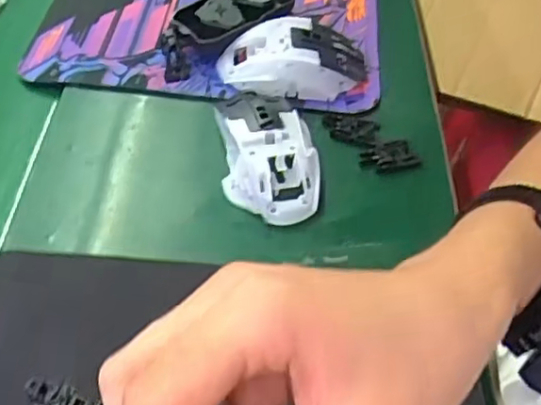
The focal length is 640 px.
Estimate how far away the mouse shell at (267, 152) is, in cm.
45.5
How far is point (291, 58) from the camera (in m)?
0.50
